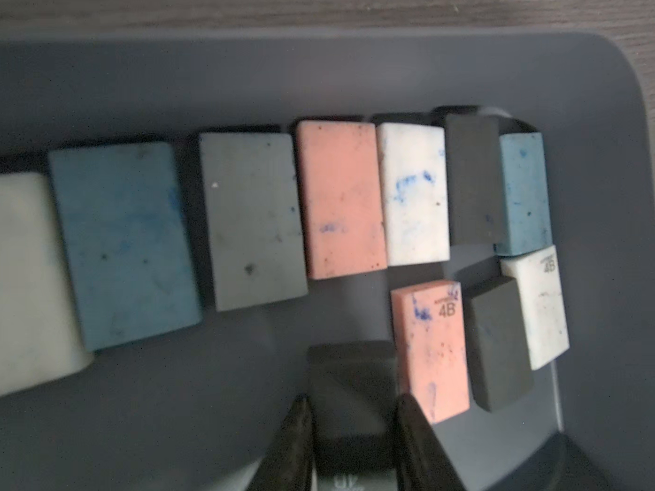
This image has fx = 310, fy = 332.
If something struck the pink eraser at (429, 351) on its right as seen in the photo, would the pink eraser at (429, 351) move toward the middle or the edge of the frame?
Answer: the middle
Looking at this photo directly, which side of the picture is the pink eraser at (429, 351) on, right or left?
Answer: right
